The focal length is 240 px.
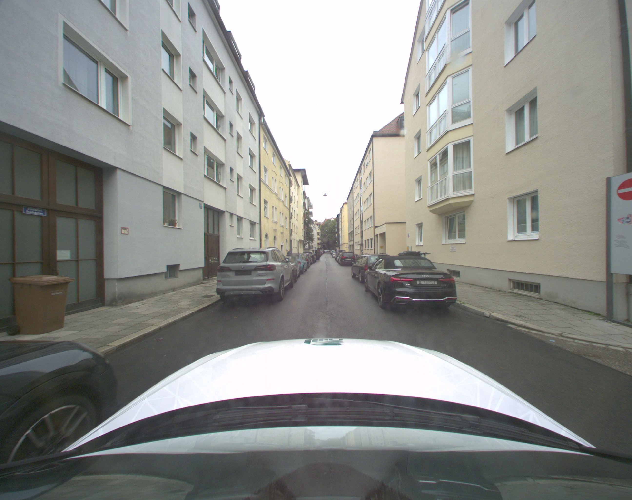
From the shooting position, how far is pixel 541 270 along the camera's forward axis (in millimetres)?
6462

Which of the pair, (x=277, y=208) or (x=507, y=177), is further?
(x=277, y=208)

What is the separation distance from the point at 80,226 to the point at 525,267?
12.2m

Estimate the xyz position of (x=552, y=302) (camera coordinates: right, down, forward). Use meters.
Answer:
(5.99, 1.36, 6.09)

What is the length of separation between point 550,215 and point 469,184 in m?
3.91

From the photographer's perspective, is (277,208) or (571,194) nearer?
(571,194)

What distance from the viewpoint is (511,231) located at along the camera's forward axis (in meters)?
7.59

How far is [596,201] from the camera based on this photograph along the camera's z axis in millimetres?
5053

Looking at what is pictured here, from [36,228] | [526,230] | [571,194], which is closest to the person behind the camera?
[36,228]

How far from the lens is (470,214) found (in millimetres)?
9521

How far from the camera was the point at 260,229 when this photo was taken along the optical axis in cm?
2075

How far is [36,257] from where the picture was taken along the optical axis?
506cm

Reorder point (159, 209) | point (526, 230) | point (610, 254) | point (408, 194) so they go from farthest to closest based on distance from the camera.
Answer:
point (408, 194), point (159, 209), point (526, 230), point (610, 254)

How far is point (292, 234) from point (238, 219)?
24.2 meters

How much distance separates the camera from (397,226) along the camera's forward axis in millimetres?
22299

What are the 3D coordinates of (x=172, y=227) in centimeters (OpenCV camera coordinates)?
(-556, -79, 891)

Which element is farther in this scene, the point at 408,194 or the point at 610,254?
the point at 408,194

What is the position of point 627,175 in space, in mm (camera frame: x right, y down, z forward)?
(5817, -1356, 4477)

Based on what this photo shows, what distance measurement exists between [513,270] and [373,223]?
69.5 feet

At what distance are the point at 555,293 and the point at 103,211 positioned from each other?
12224mm

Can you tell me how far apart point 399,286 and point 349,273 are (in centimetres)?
1173

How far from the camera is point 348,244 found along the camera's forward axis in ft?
201

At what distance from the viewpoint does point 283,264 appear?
8.62m
